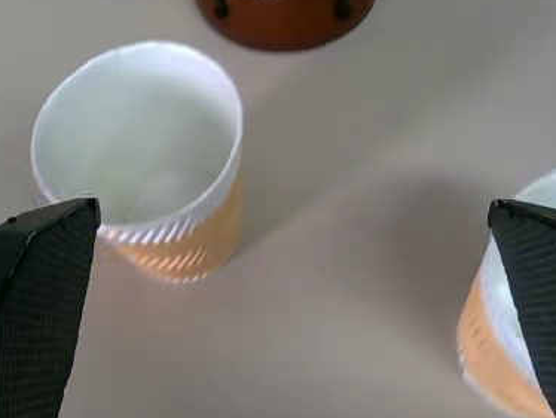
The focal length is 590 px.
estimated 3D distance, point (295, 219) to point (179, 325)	7.1cm
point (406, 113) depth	29.1cm
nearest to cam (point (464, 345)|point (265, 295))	point (464, 345)
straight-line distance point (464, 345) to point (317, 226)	8.2cm
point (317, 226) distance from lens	27.1cm
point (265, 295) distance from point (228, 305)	1.7cm
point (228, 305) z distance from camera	25.6cm
